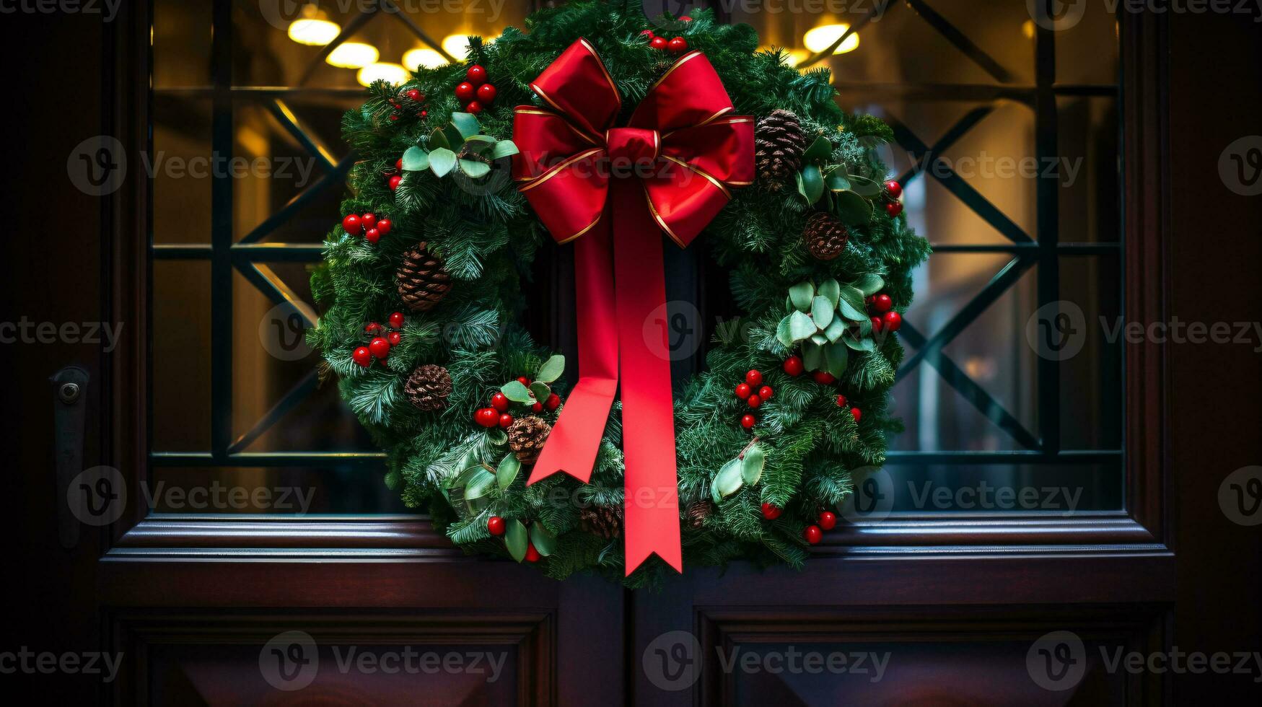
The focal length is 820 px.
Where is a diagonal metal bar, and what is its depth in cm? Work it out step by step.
Location: (972, 392)
Edge pixels: (900, 328), (1040, 449)
Apparent span = √((1040 - 900)² + (449 - 328)²) = 185 px
Real span ≈ 21.5 cm
Depth = focal length × real span / apparent span = 820 × 21.5 / 185 = 95.3 cm
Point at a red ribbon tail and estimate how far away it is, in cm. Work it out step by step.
Location: (645, 384)
Edge pixels: (630, 179), (656, 555)
Apparent span = √((656 - 630)² + (555 - 179)²) = 377 px
Real span ≈ 37.0 cm
Depth = focal length × real span / apparent span = 820 × 37.0 / 377 = 80.5 cm
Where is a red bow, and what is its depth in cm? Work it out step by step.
Location: (630, 225)
Edge pixels: (584, 40), (626, 570)
Apparent span = √((626 - 584)² + (570 - 40)²) = 532 px
Real span ≈ 50.9 cm
Depth = focal length × real span / apparent span = 820 × 50.9 / 532 = 78.5 cm
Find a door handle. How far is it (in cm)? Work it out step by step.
Location: (68, 444)
Edge pixels: (66, 548), (71, 366)
Apparent span = √((71 - 66)² + (548 - 366)²) = 182 px
Real span ≈ 19.3 cm
Depth = focal length × real span / apparent span = 820 × 19.3 / 182 = 87.0 cm
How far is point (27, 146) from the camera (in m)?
0.884
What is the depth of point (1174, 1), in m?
0.920
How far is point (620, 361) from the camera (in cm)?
82.2
